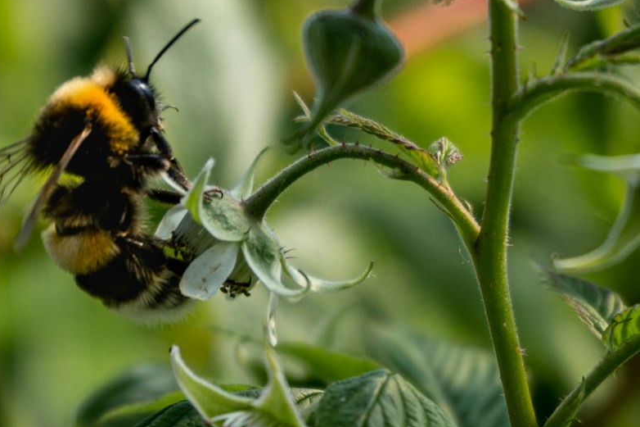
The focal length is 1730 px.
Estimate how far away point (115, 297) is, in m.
0.174
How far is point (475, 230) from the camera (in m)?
0.135
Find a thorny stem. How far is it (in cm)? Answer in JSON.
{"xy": [509, 337], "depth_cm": 13.3}
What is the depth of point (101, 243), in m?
0.182
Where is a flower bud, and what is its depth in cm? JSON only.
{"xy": [346, 57], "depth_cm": 13.1}
